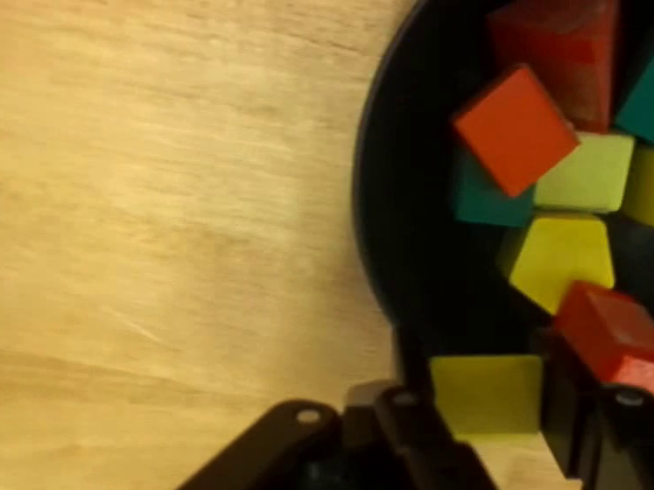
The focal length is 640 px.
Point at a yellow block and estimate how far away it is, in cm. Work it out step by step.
Position in the image: (487, 394)
Edge pixels: (485, 356), (487, 436)
Size in the image = sqrt((487 - 485)^2 + (436 - 356)^2) = 80 px
Physical size: about 1.9 cm
Depth = focal length * physical size / size in the image = 640 * 1.9 / 80 = 15.2 cm
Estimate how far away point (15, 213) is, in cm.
27.3
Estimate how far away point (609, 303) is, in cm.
22.2
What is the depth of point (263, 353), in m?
0.30
